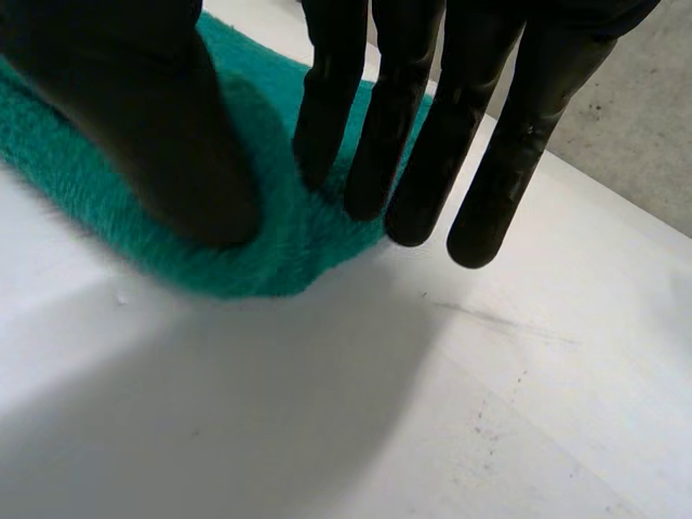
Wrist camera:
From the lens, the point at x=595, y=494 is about 13.6 cm away.
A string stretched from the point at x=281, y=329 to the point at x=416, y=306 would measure 6.3 cm.
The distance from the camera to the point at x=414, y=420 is 13.0 cm.
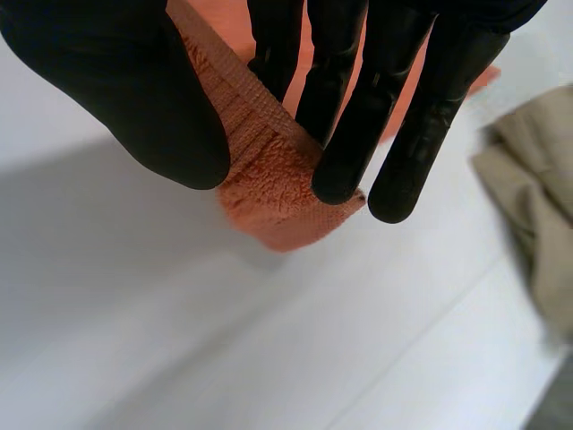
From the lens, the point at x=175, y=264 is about 18.1 cm away.
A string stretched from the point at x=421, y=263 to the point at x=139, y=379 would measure 20.3 cm.
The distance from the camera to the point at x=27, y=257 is 15.3 cm.
